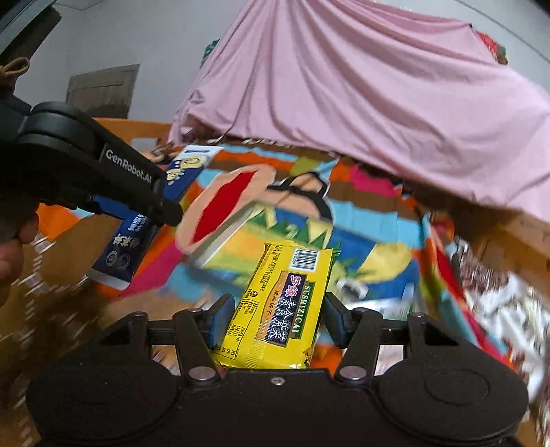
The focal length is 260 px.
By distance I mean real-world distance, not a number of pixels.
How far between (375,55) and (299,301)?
874 mm

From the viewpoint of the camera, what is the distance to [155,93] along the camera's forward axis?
1135 mm

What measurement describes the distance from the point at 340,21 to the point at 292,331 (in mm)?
1021

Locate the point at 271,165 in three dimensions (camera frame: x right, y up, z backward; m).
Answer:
(-0.019, 0.183, -0.643)

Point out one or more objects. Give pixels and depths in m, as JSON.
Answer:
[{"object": "flat box", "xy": [248, 237], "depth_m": 0.477}, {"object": "yellow packet", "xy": [285, 303], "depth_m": 0.127}, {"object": "pink sheet", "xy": [361, 103], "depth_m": 0.689}]

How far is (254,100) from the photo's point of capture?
33.36 inches

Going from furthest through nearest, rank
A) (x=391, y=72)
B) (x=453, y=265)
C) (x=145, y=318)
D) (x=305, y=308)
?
1. (x=391, y=72)
2. (x=453, y=265)
3. (x=305, y=308)
4. (x=145, y=318)

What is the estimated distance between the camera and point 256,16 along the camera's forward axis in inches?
31.36

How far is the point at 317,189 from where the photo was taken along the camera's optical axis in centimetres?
60.4

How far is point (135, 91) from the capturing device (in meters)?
1.158

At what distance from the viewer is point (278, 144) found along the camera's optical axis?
2.438ft

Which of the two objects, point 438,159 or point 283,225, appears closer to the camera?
point 283,225

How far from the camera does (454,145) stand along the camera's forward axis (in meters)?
0.544

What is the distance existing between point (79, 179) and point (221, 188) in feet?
1.635

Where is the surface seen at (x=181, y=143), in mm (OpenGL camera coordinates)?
(-341, 331, -820)

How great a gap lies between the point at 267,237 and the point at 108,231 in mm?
289

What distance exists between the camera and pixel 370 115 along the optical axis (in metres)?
0.676

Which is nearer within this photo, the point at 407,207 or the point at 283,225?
the point at 283,225
